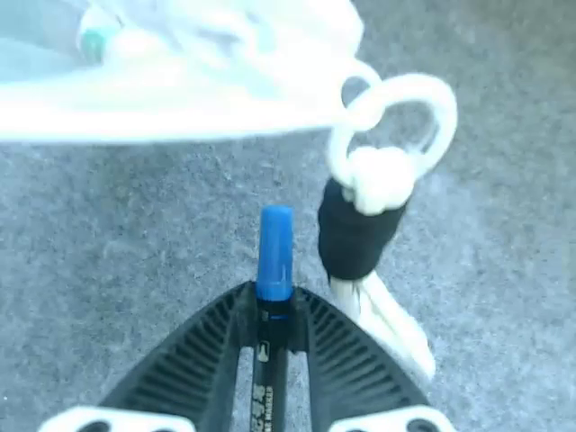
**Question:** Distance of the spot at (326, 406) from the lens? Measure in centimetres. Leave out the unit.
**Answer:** 8.1

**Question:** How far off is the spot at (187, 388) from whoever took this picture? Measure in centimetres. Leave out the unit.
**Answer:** 8.3

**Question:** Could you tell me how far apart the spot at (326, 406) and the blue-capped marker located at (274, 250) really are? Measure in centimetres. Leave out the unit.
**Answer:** 4.6

